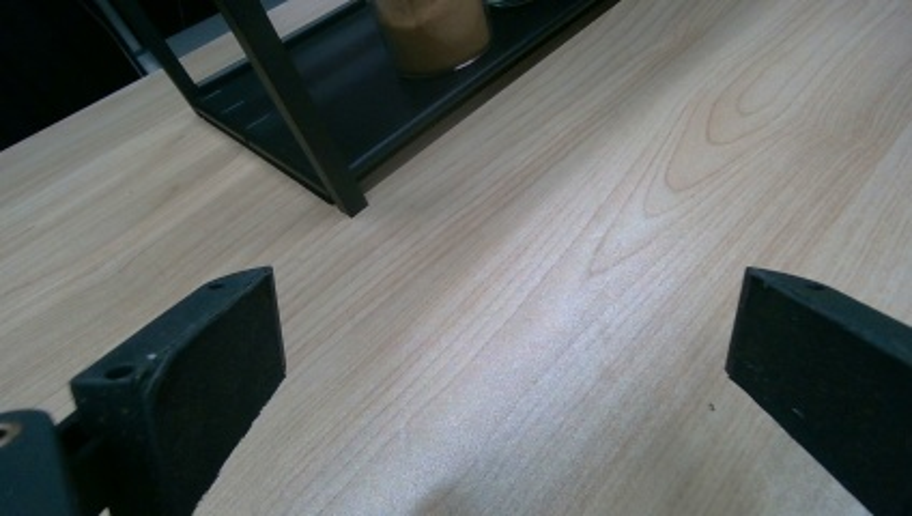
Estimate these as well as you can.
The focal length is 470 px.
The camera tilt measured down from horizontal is 45°.
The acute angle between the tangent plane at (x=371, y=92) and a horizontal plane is 1°.
